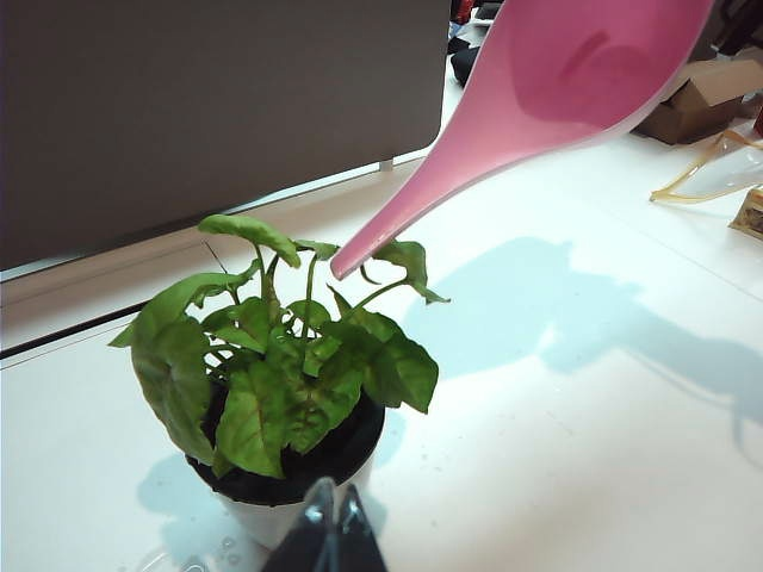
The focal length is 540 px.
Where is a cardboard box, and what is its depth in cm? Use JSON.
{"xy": [698, 107], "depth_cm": 91.3}
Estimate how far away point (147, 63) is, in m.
0.603
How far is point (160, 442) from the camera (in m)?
0.497
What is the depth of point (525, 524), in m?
0.442
